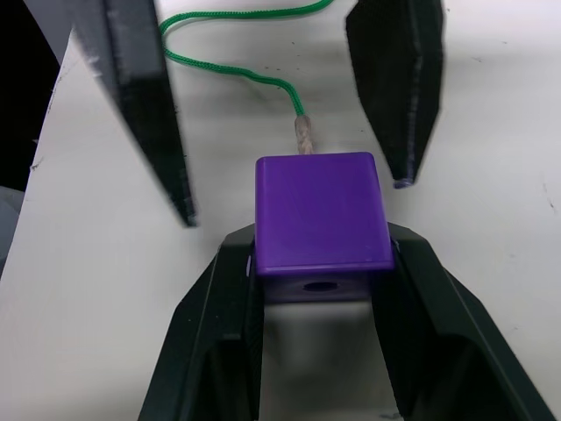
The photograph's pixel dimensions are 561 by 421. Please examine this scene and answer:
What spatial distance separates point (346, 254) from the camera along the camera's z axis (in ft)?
0.226

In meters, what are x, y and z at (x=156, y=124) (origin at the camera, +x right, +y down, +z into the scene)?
(-0.024, -0.016, 0.066)

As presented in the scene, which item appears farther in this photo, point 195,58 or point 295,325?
point 195,58

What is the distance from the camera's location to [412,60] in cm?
7.1

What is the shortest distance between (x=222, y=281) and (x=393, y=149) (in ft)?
0.173

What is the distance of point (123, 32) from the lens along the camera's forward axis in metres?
0.061

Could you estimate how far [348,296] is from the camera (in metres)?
0.087

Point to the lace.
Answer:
(228, 68)

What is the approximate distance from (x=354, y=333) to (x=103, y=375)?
0.214ft

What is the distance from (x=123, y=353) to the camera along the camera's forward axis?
8.9cm

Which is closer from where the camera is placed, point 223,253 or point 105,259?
point 223,253

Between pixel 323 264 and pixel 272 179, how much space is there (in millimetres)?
22

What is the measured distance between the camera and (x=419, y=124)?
77 millimetres

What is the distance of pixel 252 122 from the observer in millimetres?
116

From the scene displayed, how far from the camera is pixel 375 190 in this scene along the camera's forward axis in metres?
0.075

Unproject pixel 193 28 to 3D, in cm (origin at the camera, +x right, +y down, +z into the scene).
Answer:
(-3.7, -7.7, 14.5)

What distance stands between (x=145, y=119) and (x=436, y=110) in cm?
6.3

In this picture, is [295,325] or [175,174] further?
[295,325]
